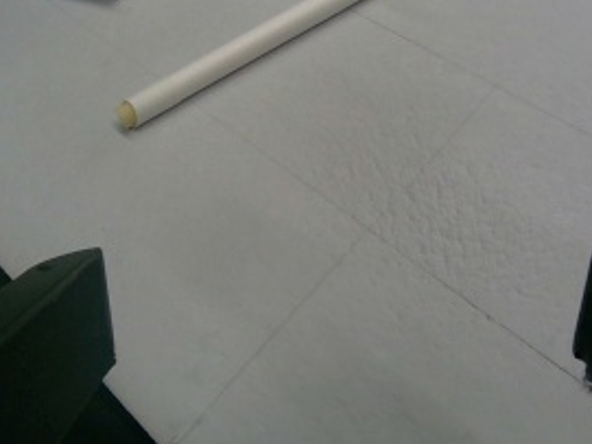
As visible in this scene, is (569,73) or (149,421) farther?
(569,73)

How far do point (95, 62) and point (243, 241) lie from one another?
0.435 ft

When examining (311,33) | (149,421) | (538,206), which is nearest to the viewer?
(149,421)

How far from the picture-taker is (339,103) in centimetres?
21.9

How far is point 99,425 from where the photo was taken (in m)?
0.164

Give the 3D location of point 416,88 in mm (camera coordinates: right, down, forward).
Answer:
(55, -61, 219)

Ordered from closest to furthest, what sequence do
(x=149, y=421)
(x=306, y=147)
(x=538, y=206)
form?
(x=149, y=421) < (x=538, y=206) < (x=306, y=147)

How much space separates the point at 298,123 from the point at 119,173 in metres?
0.083

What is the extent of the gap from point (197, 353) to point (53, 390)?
10.7 centimetres

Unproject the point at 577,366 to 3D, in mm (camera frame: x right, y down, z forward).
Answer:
(96, 49, 159)

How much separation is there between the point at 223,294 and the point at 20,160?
0.122 meters

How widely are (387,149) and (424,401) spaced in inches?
4.05

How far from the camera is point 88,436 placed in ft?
0.533

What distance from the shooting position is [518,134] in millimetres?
203

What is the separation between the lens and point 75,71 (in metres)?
0.244

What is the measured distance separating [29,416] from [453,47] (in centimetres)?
22.6

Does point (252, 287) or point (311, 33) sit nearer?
point (252, 287)

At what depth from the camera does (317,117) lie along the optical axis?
217mm

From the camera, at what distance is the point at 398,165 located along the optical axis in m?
0.202

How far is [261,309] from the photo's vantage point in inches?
7.06

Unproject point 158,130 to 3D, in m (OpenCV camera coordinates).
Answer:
(-0.064, -0.043, 0.222)

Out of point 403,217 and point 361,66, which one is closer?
point 403,217

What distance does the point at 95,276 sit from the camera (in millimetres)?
84
